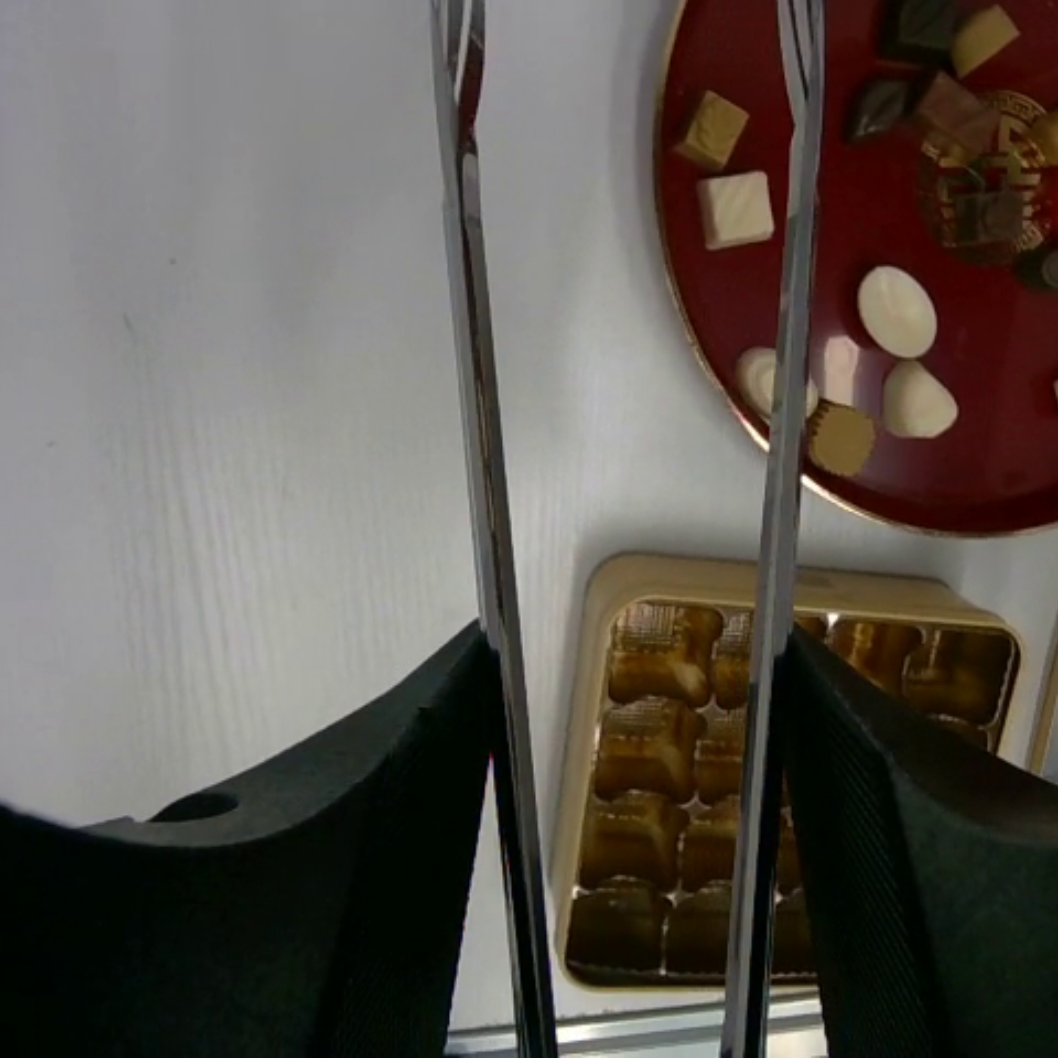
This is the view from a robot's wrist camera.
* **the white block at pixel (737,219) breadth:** 2.7 cm.
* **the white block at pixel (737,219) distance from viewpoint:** 33.5 cm.
